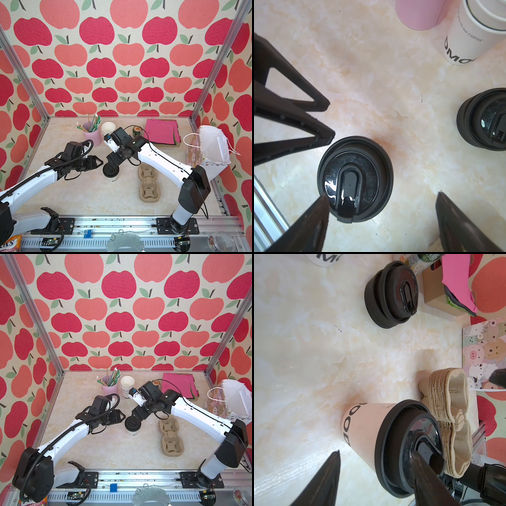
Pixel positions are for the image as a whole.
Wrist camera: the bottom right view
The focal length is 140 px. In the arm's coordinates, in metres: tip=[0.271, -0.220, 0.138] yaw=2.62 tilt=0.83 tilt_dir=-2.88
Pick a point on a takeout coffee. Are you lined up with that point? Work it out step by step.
Takeout coffee: pixel (362, 426)
Going straight down, the gripper lands at: (317, 423)
Error right in the picture ≈ 0.031 m
Error up in the picture ≈ 0.004 m
Picture right, in the arm's axes = (cos(yaw), sin(yaw)) = (cos(2.62), sin(2.62)) = (-0.867, 0.498)
Picture up, in the arm's axes = (-sin(yaw), cos(yaw)) = (-0.498, -0.867)
Move = error right · picture right + error up · picture up = 0.031 · (-0.867, 0.498) + 0.004 · (-0.498, -0.867) = (-0.029, 0.012) m
New position = tip + move = (0.271, -0.220) + (-0.029, 0.012) = (0.242, -0.208) m
Distance to move = √((-0.029)² + 0.012²) = 0.031 m
Lined up (within 0.02 m)? 0.031 ≥ 0.02, so no
